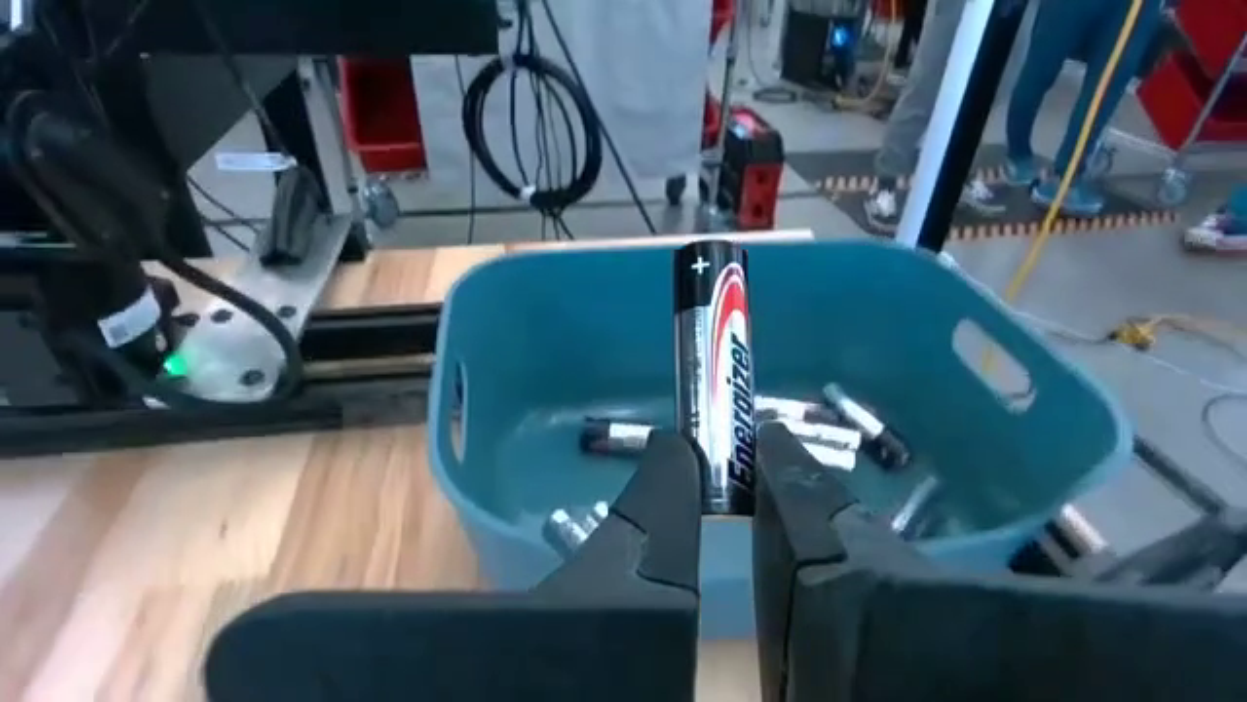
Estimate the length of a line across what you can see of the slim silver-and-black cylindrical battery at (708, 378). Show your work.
Actual size ≈ 1.3 cm
Edge pixels: (676, 379), (752, 377)
Apparent size = √((752 − 676)² + (379 − 377)²) = 76 px
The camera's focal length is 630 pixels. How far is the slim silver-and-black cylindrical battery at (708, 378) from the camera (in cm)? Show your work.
Depth = focal length × actual size / apparent size = 630 × 1.3 / 76 = 10.8 cm
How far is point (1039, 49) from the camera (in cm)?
252.4
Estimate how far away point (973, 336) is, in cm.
25.4
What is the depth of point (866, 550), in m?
0.065
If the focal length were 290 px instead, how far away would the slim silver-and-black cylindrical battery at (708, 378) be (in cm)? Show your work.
Depth = focal length × actual size / apparent size = 290 × 1.3 / 76 = 5.0 cm
